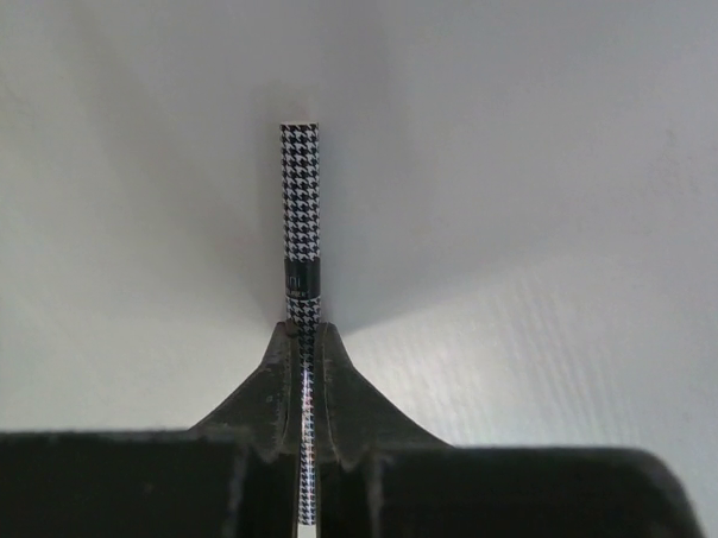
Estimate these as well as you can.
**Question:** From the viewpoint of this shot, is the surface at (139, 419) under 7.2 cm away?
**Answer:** No.

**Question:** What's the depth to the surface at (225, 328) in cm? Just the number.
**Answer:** 15.2

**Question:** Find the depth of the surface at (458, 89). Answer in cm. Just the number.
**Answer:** 12.7

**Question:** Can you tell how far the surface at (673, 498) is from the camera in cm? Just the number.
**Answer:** 3.4

